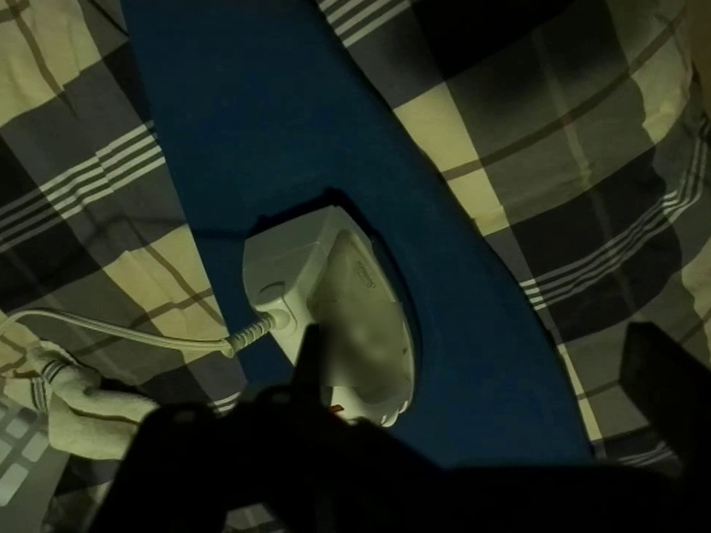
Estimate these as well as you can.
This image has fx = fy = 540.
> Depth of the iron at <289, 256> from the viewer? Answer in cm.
41.9cm
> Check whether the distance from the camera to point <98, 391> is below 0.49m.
no
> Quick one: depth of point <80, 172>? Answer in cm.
52.5cm
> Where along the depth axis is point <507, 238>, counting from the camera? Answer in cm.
49.7cm
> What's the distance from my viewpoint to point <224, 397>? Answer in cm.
67.7cm
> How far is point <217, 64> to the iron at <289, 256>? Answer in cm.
16.6cm
